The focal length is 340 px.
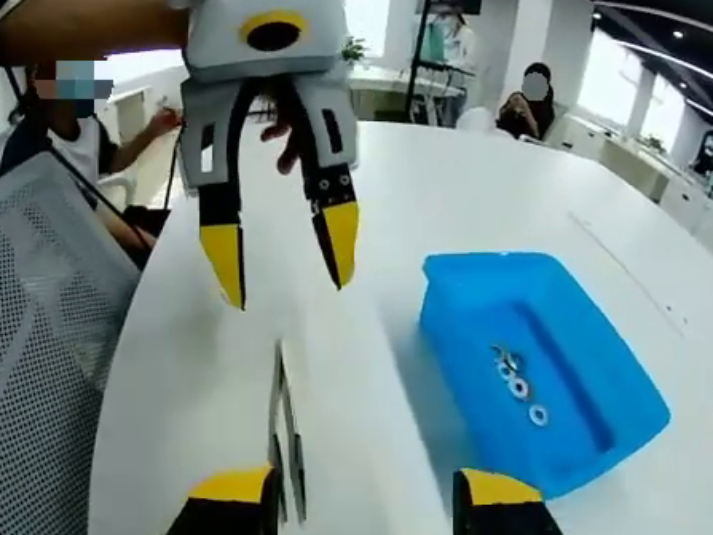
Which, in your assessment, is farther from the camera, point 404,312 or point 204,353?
point 404,312

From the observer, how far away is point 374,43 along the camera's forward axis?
3.302m

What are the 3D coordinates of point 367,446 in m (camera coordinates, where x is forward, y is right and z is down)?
(0.168, 0.006, 0.098)

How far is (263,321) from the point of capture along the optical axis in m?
0.240

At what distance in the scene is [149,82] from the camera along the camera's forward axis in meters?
3.354

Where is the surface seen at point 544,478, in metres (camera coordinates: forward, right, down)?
(0.106, 0.080, 0.086)

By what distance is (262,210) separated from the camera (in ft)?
1.239

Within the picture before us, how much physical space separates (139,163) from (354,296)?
3.561 meters

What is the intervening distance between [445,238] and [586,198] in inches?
16.61

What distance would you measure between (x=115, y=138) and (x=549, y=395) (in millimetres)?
3891

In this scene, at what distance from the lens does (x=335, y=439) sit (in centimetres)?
17.0

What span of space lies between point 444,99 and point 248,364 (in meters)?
2.510

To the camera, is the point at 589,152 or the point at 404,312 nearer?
the point at 404,312

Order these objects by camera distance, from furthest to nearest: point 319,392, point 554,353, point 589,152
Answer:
point 589,152
point 554,353
point 319,392

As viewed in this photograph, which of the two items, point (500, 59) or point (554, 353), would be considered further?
point (500, 59)

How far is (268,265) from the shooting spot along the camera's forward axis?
293mm

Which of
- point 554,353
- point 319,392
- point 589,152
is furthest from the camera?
point 589,152

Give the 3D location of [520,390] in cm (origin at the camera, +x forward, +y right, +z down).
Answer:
(19.7, 11.1, 7.9)

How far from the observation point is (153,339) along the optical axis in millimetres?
217

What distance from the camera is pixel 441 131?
77.4cm

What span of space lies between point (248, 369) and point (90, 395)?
15.1cm

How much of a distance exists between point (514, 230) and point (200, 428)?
0.389 metres

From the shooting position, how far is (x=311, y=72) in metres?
0.166
